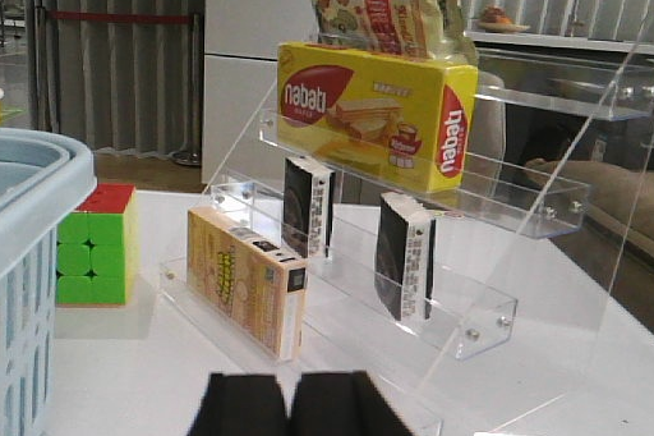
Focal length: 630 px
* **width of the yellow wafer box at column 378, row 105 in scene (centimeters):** 9.2
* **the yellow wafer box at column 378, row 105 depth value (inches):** 19.1
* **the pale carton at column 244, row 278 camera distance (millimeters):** 517
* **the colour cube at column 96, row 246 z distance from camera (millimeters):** 553
